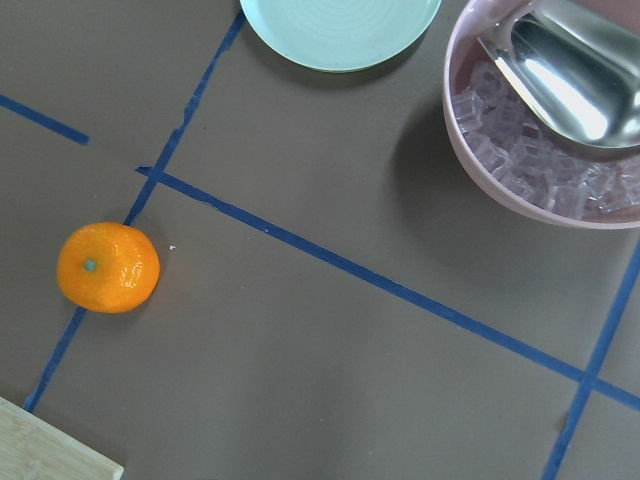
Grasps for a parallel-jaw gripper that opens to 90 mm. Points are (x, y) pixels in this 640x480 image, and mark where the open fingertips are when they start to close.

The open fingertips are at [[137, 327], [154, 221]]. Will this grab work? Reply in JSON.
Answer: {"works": false, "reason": "slips"}

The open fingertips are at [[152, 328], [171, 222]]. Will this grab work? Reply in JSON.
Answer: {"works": false, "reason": "slips"}

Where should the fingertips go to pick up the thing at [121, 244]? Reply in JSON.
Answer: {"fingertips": [[102, 323], [124, 213]]}

